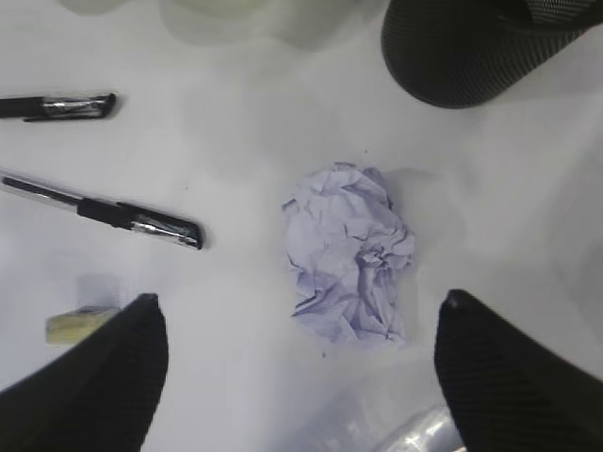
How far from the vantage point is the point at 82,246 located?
0.26m

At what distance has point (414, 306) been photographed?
0.25 metres

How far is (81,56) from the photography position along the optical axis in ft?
0.86

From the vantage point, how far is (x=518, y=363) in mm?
83

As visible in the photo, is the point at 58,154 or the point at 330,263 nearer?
the point at 330,263

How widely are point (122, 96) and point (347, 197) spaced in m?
0.15

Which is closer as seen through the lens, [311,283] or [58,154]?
[311,283]

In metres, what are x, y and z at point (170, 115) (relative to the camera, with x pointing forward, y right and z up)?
(0.258, -0.074, 0.052)

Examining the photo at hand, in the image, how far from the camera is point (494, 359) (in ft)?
0.29

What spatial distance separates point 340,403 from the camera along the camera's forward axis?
0.24 meters

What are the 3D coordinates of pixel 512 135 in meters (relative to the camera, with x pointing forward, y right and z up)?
(0.251, 0.113, 0.039)

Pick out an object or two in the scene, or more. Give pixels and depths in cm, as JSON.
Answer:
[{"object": "paper", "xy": [351, 254], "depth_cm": 20.6}, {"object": "bottle", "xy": [424, 433], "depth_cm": 24.2}, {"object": "pen holder", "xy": [471, 52], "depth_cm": 18.3}]

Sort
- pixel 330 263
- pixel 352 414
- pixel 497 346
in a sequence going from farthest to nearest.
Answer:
pixel 352 414, pixel 330 263, pixel 497 346

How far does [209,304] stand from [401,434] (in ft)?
0.40

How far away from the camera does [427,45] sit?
0.655 feet

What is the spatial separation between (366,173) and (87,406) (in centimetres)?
14.6

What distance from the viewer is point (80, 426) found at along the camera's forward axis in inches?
2.98
